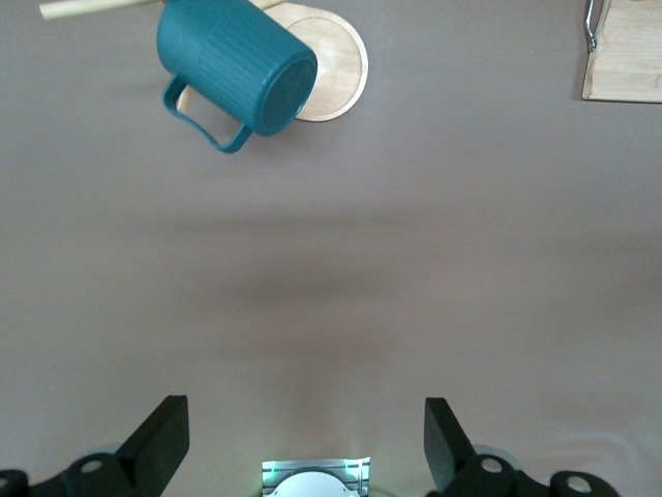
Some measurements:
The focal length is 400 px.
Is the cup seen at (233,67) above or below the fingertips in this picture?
above
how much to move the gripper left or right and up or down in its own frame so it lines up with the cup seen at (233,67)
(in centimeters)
left by 6.0 centimeters, up by 18.0 centimeters
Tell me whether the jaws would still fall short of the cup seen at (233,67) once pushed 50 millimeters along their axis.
yes
